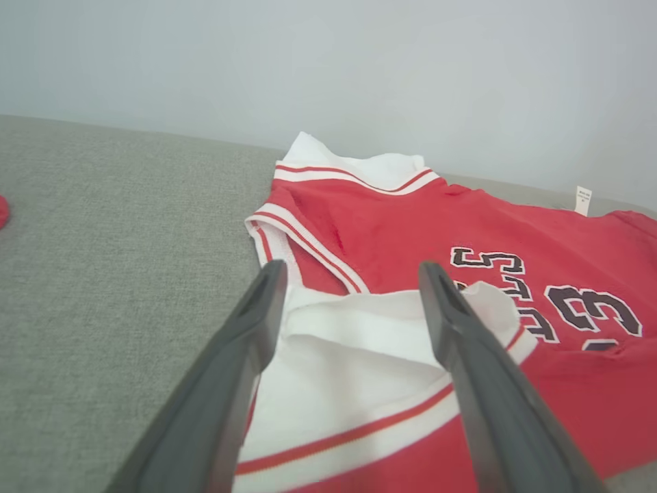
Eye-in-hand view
[INFO] distance camera to the point at [306, 140]: 11.9in.
[INFO] shallower of the point at [152, 405] and the point at [246, 132]: The point at [152, 405].
[INFO] Euclidean distance the point at [280, 59] to the point at [297, 118]: 3.1in.
[INFO] range to the point at [297, 118]: 19.4in.
